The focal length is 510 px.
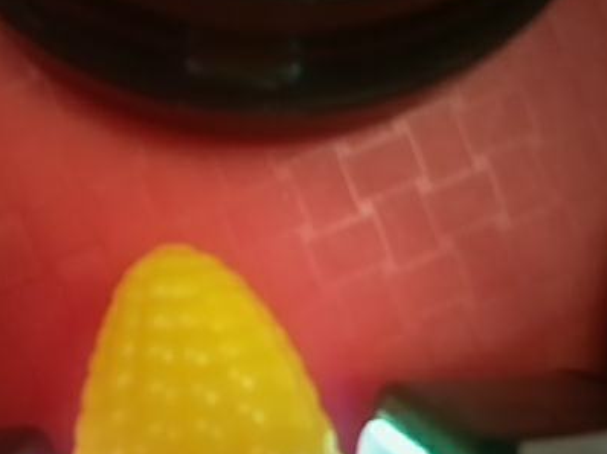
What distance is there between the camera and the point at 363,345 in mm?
66

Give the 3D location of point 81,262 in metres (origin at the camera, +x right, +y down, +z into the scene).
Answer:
(-0.028, 0.004, 0.061)

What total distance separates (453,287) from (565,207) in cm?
1.9

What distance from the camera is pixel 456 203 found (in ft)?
0.229

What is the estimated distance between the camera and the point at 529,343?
7.0cm

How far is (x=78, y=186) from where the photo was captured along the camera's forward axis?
0.204 feet

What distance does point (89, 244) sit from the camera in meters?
0.062

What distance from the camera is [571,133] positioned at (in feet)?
0.242

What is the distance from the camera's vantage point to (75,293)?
0.061 meters

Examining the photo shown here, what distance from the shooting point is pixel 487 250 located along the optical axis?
70mm

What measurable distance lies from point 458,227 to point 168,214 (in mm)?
38

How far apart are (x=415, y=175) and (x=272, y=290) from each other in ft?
0.078

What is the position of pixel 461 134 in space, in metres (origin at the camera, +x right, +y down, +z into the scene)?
(0.021, -0.012, 0.071)

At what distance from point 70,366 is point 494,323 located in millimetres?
56

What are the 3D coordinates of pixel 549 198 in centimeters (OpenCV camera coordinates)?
(3.3, -0.4, 7.2)

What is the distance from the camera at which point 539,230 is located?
0.072 metres

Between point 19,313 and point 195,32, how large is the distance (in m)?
0.041

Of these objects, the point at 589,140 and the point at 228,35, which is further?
the point at 589,140
